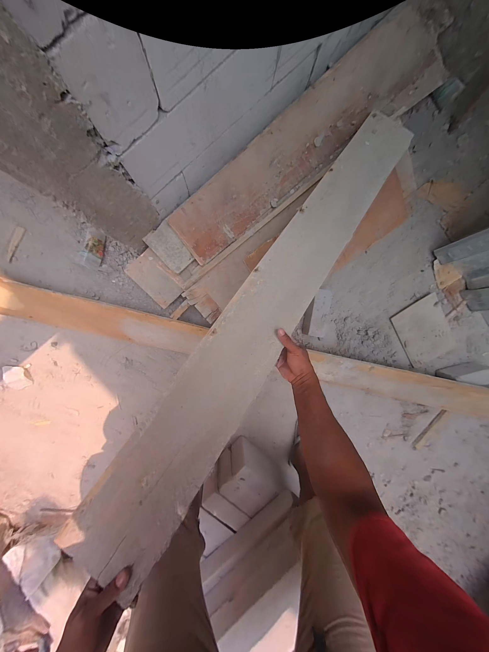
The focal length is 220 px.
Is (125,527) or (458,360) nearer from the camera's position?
(125,527)

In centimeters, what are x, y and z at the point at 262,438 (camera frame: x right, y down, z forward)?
(8.4, 51.3, 98.6)

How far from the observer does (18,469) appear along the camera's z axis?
93.4 centimetres

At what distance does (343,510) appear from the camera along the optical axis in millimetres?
355

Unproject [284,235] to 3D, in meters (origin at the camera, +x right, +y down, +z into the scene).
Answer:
(0.113, -0.253, 0.604)

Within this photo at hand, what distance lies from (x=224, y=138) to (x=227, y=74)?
175mm

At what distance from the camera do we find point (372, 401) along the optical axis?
101.4 cm

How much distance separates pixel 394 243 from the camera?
95.6cm

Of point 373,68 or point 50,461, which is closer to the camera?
point 373,68

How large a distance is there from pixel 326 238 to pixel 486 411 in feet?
3.96

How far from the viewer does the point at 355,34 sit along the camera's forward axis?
76.1cm

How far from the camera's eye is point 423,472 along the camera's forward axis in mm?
1093

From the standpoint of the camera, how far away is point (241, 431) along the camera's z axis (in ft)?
3.14

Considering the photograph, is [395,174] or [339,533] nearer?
[339,533]

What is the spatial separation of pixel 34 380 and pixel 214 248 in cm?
91.5

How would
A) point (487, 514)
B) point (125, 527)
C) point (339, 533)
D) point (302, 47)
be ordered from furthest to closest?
point (487, 514), point (302, 47), point (125, 527), point (339, 533)

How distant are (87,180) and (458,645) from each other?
810 millimetres

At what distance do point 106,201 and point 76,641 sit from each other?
82.5cm

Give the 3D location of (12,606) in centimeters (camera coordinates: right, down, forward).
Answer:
(-86.9, 105.3, 81.3)

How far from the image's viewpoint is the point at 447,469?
110.8 cm

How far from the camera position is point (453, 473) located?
1.11m

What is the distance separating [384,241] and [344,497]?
98.7cm

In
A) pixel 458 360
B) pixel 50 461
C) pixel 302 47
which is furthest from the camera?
pixel 458 360
